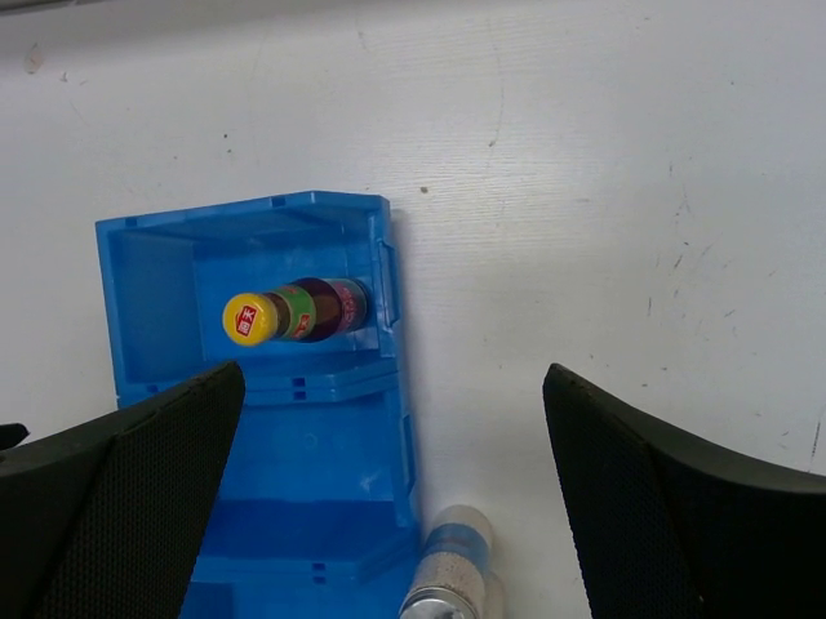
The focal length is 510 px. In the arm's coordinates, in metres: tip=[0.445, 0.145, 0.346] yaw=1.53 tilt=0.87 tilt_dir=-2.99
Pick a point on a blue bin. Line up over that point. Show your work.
Blue bin: pixel (314, 529)
Spot straight below the gripper: (486, 320)
Offset right in the image ~ -0.145 m
Offset up in the image ~ -0.187 m
Image right, in the arm's axes = (cos(yaw), sin(yaw)) = (cos(1.53), sin(1.53)) = (0.041, 0.999)
Image up, in the arm's axes = (-sin(yaw), cos(yaw)) = (-0.999, 0.041)
Move = offset right * image right + offset up * image up = -0.145 * (0.041, 0.999) + (-0.187) * (-0.999, 0.041) = (0.181, -0.153) m
Target = tip + move = (0.445, 0.145) + (0.181, -0.153) = (0.626, -0.008) m
Length of the move = sqrt(0.181**2 + (-0.153)**2) = 0.237 m
Lined up to begin with (within 0.02 m)? 0.237 >= 0.02, so no
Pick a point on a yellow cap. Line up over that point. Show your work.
Yellow cap: pixel (251, 315)
Spot straight below the gripper: (486, 320)
Offset right in the image ~ -0.127 m
Offset up in the image ~ 0.011 m
Image right, in the arm's axes = (cos(yaw), sin(yaw)) = (cos(1.53), sin(1.53)) = (0.041, 0.999)
Image up, in the arm's axes = (-sin(yaw), cos(yaw)) = (-0.999, 0.041)
Move = offset right * image right + offset up * image up = -0.127 * (0.041, 0.999) + 0.011 * (-0.999, 0.041) = (-0.016, -0.126) m
Target = tip + move = (0.445, 0.145) + (-0.016, -0.126) = (0.429, 0.019) m
Length of the move = sqrt((-0.016)**2 + (-0.126)**2) = 0.127 m
Lined up to begin with (within 0.02 m)? 0.127 >= 0.02, so no
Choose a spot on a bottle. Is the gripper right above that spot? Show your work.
Bottle: pixel (314, 308)
Spot straight below the gripper: (486, 320)
Offset right in the image ~ -0.113 m
Offset up in the image ~ 0.013 m
Image right, in the arm's axes = (cos(yaw), sin(yaw)) = (cos(1.53), sin(1.53)) = (0.041, 0.999)
Image up, in the arm's axes = (-sin(yaw), cos(yaw)) = (-0.999, 0.041)
Move = offset right * image right + offset up * image up = -0.113 * (0.041, 0.999) + 0.013 * (-0.999, 0.041) = (-0.018, -0.112) m
Target = tip + move = (0.445, 0.145) + (-0.018, -0.112) = (0.427, 0.033) m
Length of the move = sqrt((-0.018)**2 + (-0.112)**2) = 0.113 m
Lined up (within 0.02 m)? 0.113 >= 0.02, so no
